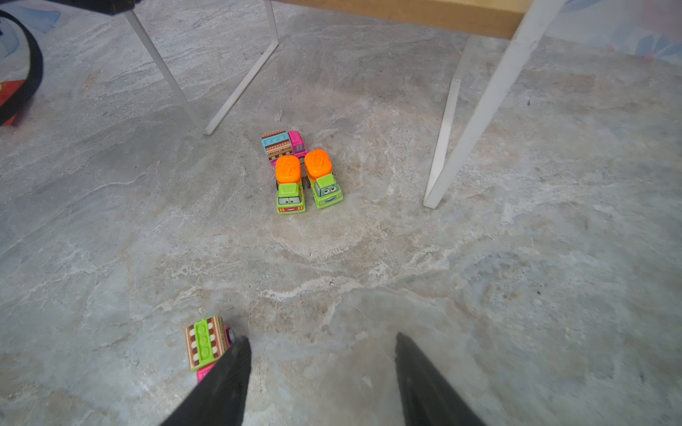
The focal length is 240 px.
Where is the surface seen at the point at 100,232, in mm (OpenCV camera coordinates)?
(-239, 21, 258)

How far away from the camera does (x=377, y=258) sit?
233mm

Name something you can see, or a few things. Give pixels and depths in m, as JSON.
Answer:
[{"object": "pink truck", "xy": [283, 144], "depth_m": 0.259}]

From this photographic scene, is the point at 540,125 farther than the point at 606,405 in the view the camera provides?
Yes

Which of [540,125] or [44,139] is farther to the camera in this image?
[44,139]

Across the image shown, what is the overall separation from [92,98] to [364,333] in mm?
486

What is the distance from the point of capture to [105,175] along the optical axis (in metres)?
0.293

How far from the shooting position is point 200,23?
436 mm

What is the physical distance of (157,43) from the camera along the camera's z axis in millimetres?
415

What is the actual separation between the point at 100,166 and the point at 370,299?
354 millimetres

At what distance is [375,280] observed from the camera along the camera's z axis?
0.734ft

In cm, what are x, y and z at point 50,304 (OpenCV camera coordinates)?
(-25.9, 8.3, 22.7)

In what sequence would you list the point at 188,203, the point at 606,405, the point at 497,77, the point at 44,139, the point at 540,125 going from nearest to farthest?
the point at 497,77, the point at 606,405, the point at 188,203, the point at 540,125, the point at 44,139

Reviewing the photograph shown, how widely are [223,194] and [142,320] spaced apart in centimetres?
13.4

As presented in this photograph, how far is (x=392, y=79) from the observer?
34.7 cm

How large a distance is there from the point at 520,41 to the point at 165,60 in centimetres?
47.4

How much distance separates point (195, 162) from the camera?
0.967 feet

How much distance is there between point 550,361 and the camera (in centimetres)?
18.9
